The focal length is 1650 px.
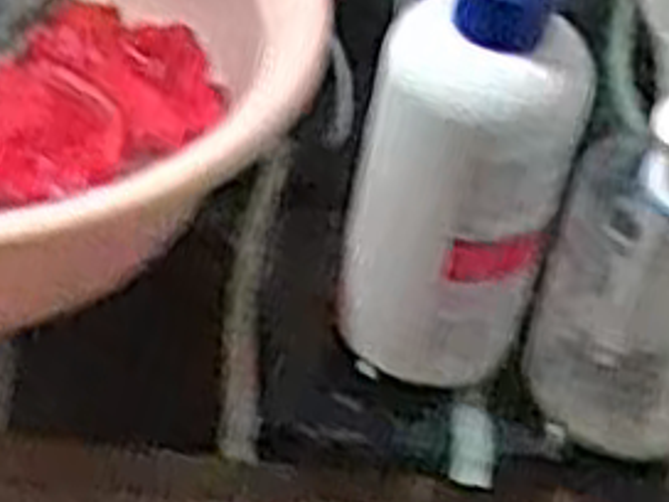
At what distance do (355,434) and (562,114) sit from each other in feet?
0.486

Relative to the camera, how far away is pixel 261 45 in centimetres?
61.2

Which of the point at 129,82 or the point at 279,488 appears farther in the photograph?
the point at 279,488

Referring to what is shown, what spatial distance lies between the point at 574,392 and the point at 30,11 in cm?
25.2

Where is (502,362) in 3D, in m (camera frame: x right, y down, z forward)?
(0.063, 0.042, 0.625)

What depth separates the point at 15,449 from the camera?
0.673 m

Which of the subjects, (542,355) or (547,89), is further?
(542,355)

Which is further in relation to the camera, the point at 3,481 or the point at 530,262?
the point at 3,481

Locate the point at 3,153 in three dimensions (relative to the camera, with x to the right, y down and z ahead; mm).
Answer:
(-112, -33, 552)

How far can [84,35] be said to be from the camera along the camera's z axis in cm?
61.0

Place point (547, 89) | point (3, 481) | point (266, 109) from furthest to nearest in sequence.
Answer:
point (3, 481) > point (266, 109) > point (547, 89)

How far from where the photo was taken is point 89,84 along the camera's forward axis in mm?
598

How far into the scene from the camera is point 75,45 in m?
0.608

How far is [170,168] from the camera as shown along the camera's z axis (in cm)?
58.2

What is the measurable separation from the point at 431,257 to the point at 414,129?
0.164 ft

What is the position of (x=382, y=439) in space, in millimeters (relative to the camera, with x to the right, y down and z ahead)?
(18, 70, 625)

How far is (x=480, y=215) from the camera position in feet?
1.865

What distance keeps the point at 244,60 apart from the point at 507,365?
0.150 metres

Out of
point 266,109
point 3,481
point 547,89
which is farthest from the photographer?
point 3,481

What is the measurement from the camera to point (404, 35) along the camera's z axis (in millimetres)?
558

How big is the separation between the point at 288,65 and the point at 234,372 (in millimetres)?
117

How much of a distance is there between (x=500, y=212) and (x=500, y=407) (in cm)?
9.7

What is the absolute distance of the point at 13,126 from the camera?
559 millimetres
